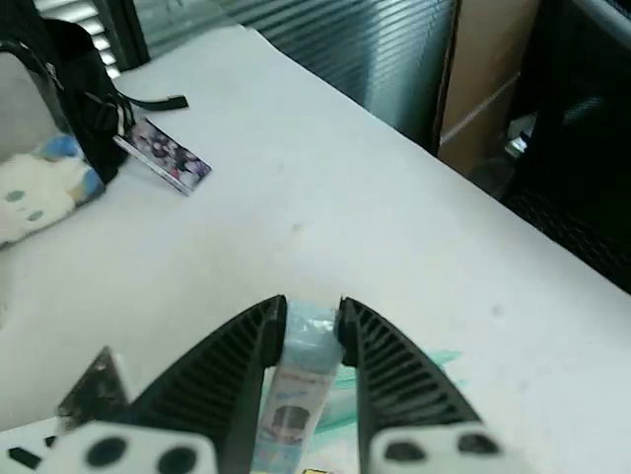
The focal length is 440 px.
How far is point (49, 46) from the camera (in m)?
0.41
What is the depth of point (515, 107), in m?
1.53
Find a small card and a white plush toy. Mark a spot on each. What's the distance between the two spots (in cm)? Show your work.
Small card: pixel (163, 154), depth ≈ 52.0 cm
White plush toy: pixel (34, 193), depth ≈ 44.0 cm
Gap in the image plane ≈ 11.2 cm
Depth gap = 52.0 - 44.0 = 8.0 cm
Distance = √(gap in the image plane² + depth gap²) = √(11.2² + 8.0²) = 13.8 cm
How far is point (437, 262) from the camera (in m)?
0.48
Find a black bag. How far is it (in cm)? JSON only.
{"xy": [69, 70], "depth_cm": 43.1}
